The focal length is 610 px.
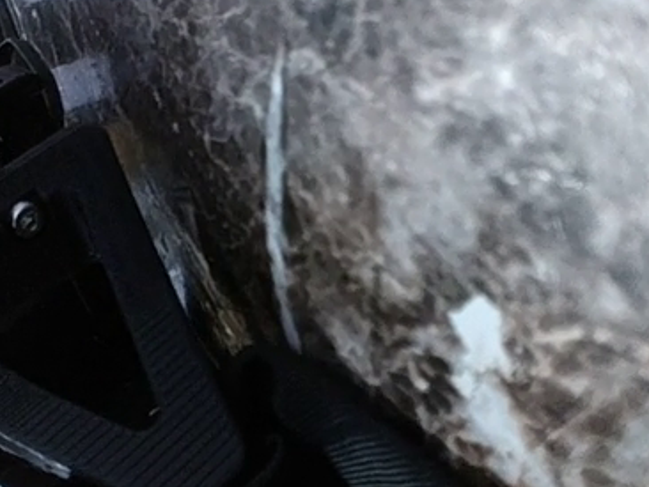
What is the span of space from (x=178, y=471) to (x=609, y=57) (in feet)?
0.25

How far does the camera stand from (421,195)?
45mm

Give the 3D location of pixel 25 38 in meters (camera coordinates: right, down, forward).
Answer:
(-0.192, -0.134, 0.344)

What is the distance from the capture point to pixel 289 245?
0.07 m

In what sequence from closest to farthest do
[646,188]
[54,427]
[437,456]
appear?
[646,188] → [437,456] → [54,427]

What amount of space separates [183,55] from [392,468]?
0.197 ft

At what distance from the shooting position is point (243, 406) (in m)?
0.09

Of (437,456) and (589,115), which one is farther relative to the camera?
(437,456)

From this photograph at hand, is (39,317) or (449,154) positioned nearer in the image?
(449,154)

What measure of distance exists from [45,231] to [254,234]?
0.05m

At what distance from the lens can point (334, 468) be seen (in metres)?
0.07

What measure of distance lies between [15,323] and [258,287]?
0.182 feet

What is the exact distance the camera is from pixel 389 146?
4.6cm

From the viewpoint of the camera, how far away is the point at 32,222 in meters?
0.10

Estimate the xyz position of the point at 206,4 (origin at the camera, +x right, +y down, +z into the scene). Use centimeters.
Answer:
(-1.4, -2.8, 6.7)

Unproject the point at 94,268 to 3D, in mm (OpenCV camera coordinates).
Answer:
(-47, 5, 118)

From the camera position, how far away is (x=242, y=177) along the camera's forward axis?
0.08 metres

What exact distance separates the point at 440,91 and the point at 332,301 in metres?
0.03

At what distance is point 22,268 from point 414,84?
9.3cm

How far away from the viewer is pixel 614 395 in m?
0.03

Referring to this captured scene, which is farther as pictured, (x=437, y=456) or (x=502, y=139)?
(x=437, y=456)

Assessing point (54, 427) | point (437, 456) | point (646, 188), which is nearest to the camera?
point (646, 188)

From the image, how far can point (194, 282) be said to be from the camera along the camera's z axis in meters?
0.13
